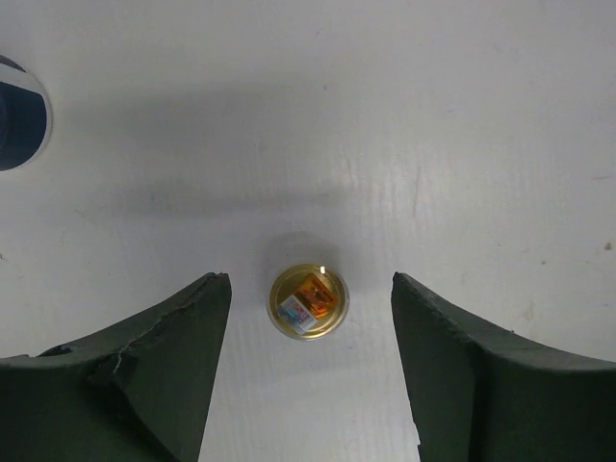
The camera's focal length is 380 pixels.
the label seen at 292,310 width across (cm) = 1.1
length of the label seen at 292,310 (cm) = 1.7
